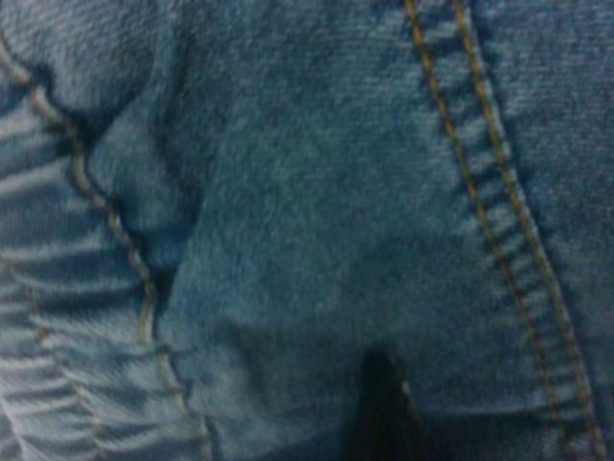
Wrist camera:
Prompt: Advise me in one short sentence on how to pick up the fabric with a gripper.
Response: Pinch a raised fold or a thick seam firmly, then lift slowly so the cloth doesn't slip.

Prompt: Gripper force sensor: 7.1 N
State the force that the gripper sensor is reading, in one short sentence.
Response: The gripper force sensor reads 7.1 N.

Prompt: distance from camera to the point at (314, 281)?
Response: Roughly 4.7 inches.

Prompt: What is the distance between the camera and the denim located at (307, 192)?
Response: Roughly 4.5 inches.

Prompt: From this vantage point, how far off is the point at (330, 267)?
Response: Roughly 4.6 inches.

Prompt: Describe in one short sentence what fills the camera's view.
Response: A close-up of blue denim with stitched seams and puckered folds fills the view.

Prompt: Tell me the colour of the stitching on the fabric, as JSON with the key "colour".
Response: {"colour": "golden yellow"}

